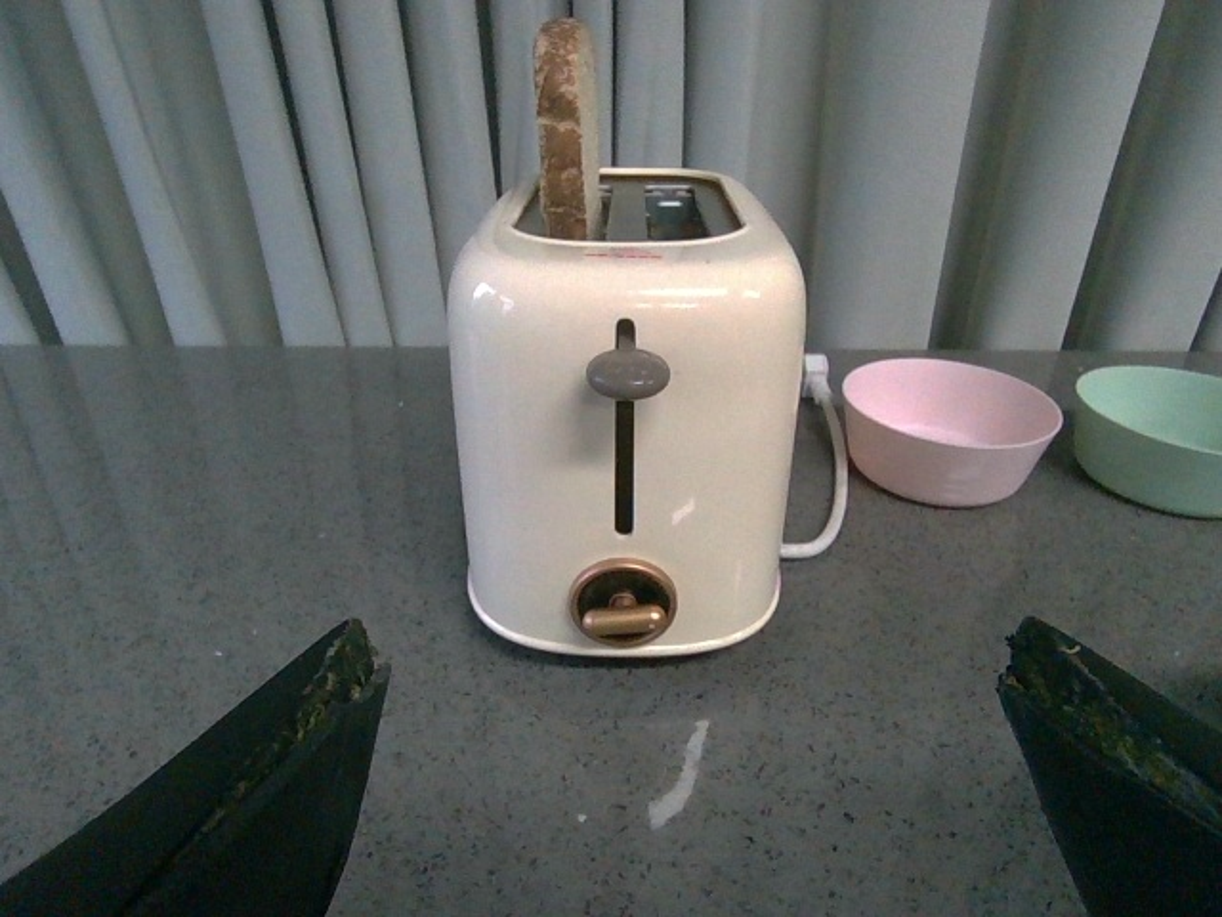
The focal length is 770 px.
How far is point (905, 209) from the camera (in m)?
0.564
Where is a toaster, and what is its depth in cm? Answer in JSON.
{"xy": [625, 363], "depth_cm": 22.1}
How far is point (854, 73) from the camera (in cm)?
53.2
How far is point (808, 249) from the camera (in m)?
0.617
